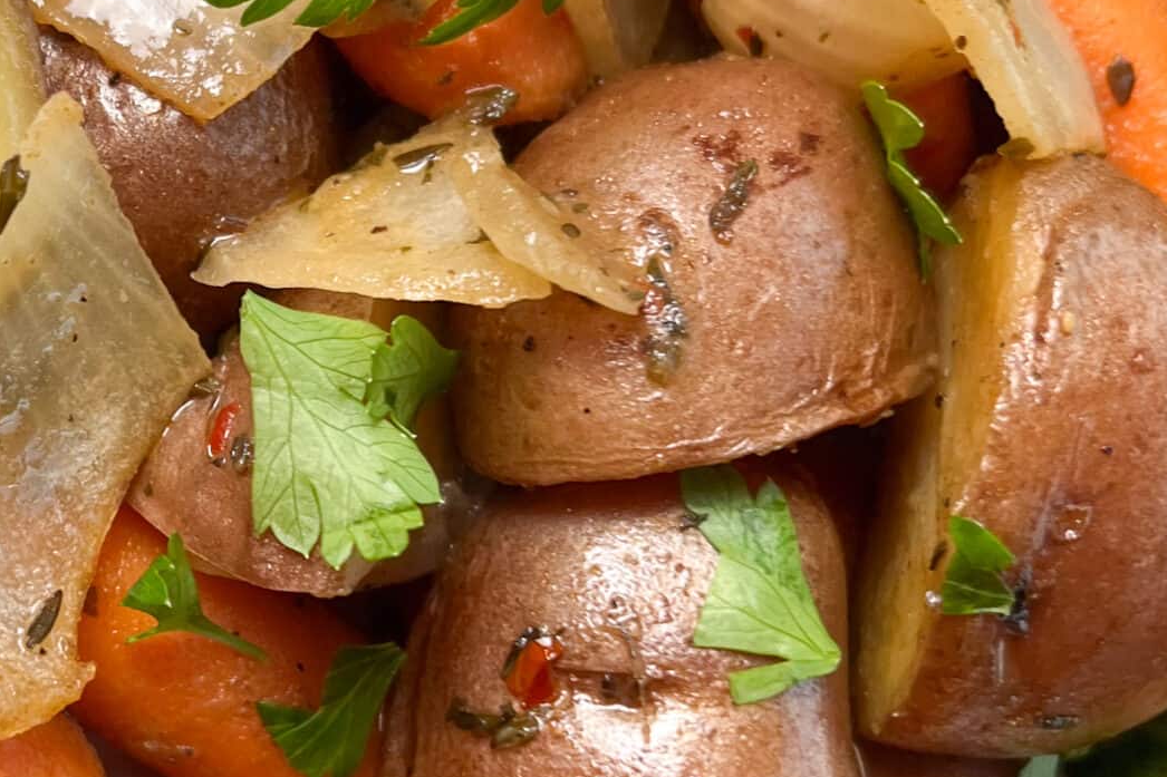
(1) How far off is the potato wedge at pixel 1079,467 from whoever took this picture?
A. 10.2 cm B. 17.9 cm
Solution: B
